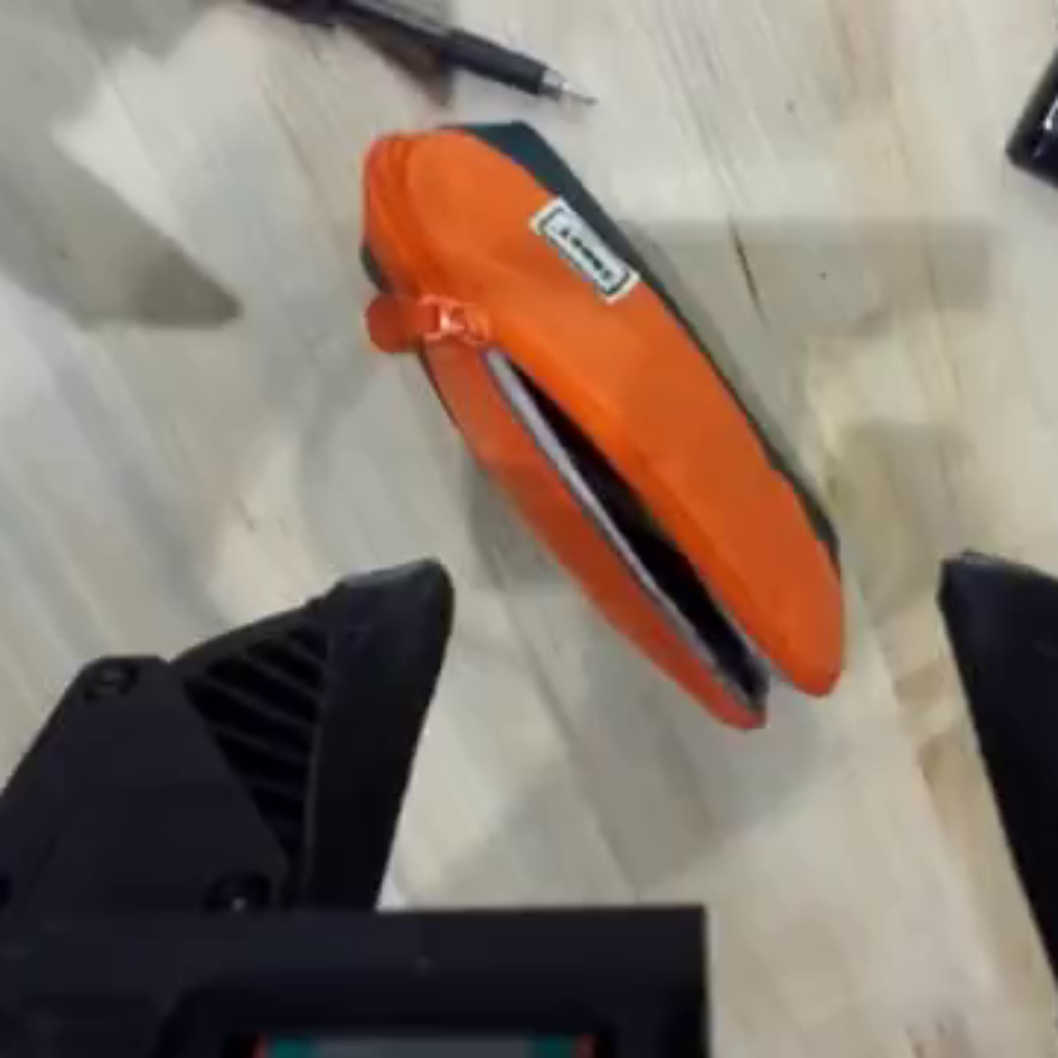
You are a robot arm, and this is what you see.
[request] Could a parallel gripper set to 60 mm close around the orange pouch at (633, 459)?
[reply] no
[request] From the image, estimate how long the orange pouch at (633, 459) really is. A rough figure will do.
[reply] 226 mm
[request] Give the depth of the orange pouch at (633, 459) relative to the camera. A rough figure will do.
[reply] 315 mm
